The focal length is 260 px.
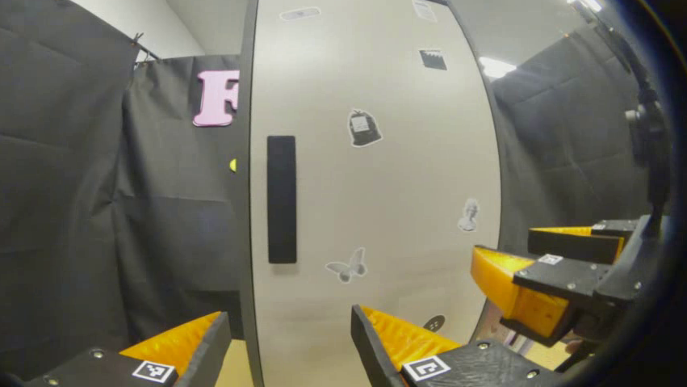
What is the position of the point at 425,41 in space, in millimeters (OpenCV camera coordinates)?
(140, -248, 312)

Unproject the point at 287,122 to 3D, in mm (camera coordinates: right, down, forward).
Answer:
(-59, -89, 269)

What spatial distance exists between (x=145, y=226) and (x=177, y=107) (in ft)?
2.001

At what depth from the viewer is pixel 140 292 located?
726 millimetres

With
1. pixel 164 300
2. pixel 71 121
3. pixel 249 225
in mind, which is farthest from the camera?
pixel 164 300

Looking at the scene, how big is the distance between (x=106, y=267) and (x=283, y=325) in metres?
0.900

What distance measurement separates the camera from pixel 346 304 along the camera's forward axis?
28.2 cm

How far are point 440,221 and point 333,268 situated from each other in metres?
0.143

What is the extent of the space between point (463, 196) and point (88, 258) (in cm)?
109.1

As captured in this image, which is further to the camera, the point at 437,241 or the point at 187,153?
the point at 187,153

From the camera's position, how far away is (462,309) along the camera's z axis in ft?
1.039

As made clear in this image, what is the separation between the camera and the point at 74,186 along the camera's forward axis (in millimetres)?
517

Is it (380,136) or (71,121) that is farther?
(71,121)

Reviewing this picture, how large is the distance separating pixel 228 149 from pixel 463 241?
92.0 centimetres

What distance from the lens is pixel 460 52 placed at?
0.326 meters

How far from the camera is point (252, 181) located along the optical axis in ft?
0.865

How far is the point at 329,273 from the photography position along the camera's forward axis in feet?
0.909

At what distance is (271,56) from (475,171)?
1.030 feet

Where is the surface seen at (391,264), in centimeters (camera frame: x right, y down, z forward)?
(5.9, 9.3, 29.1)

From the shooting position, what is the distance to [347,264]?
0.281 meters

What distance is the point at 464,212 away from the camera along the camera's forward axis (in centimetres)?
31.3

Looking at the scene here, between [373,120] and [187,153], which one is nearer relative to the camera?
[373,120]

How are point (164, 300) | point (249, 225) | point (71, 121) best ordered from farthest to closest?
1. point (164, 300)
2. point (71, 121)
3. point (249, 225)
